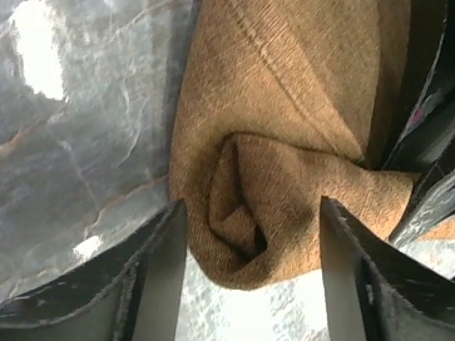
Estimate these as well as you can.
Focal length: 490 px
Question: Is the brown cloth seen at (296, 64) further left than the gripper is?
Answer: No

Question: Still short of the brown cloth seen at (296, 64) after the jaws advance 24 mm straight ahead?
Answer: Yes

